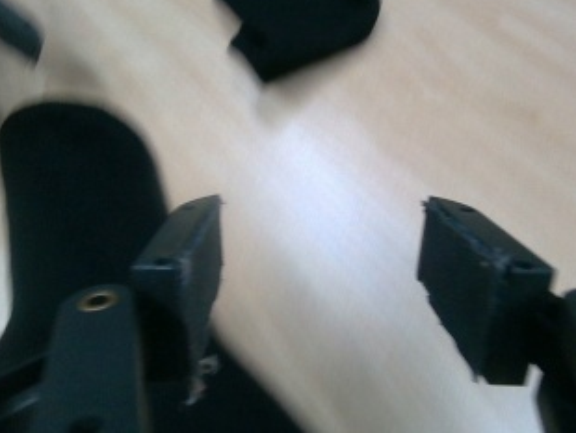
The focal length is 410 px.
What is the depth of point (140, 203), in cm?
20.7
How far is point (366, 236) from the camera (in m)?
0.20
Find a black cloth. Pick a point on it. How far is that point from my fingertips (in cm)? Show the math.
Where the fingertips would meet: at (313, 233), depth ≈ 11.2 cm
Black cloth: at (303, 21), depth ≈ 25.5 cm
Forward = object depth - fingertip depth = 25.5 - 11.2 = 14.3 cm
Right of the fingertips ≈ 0.5 cm
Down from the fingertips ≈ -12.6 cm
Straight-line distance = √(forward² + right² + down²) = √(14.3² + 0.5² + (-12.6)²) = 19.1 cm
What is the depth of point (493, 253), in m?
0.07
